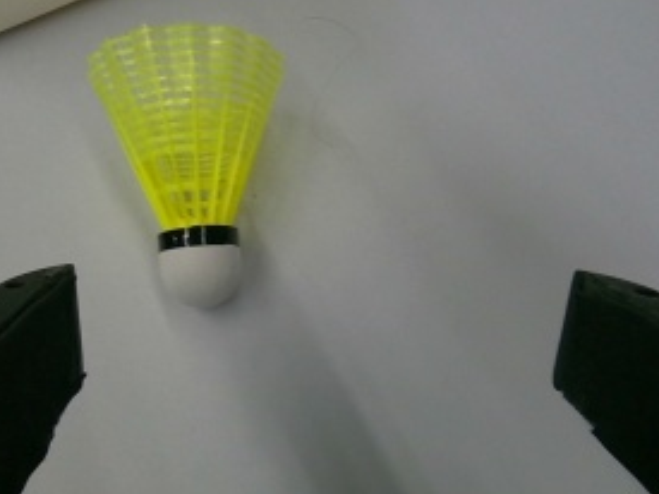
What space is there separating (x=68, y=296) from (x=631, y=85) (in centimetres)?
21.6

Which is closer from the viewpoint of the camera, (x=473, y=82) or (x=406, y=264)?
(x=406, y=264)

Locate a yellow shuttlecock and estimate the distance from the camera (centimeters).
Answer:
(197,176), 15.5 centimeters

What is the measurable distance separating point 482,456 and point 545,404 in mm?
25

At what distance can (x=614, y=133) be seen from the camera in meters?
0.204

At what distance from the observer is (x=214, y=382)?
0.537ft

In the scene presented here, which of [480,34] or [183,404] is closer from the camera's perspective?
[183,404]

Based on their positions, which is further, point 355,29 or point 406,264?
point 355,29

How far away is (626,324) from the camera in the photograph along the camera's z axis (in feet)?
0.274

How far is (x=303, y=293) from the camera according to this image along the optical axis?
0.579 ft

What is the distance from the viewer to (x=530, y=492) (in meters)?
0.155

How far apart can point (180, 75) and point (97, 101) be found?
75 millimetres

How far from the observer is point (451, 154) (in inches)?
7.84

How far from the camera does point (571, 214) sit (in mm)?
191

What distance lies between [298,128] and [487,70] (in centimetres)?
7.9

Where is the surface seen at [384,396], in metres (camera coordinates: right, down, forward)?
(0.016, 0.046, 0.164)

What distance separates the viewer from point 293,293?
6.94 inches

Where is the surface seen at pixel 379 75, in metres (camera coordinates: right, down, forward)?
(0.019, -0.069, 0.213)
